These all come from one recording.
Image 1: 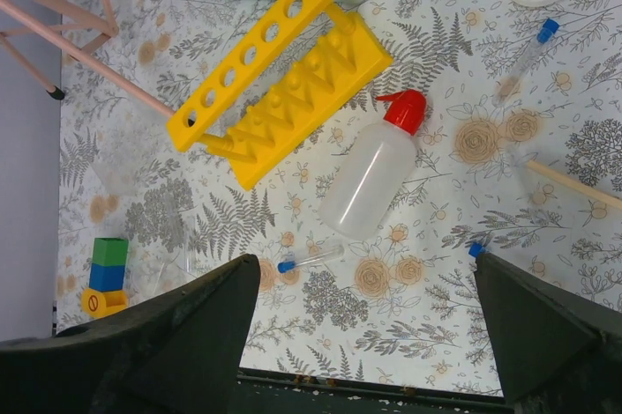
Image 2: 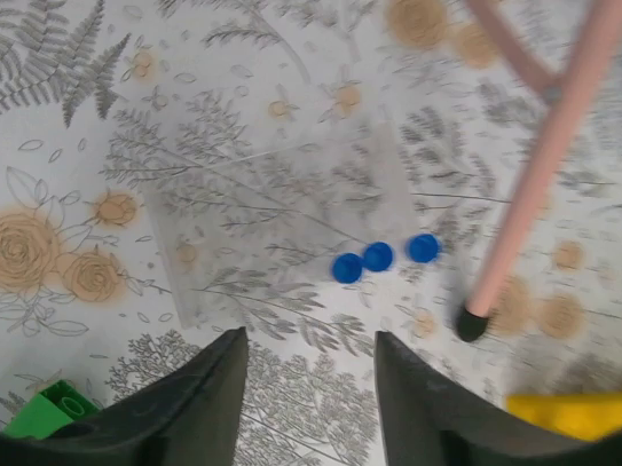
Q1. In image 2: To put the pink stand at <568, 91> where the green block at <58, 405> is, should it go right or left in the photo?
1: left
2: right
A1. 1

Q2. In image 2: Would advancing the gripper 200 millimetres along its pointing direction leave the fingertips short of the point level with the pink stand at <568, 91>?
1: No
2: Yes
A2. 1

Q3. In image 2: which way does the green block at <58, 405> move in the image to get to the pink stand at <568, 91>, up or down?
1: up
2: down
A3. 1

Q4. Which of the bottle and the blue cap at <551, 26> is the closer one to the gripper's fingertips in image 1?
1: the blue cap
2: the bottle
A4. 2

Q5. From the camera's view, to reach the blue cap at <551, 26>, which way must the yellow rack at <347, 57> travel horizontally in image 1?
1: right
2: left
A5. 1

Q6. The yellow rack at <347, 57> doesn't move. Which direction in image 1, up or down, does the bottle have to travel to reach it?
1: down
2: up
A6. 2

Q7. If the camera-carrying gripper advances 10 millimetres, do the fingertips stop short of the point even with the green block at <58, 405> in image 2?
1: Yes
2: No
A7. 1

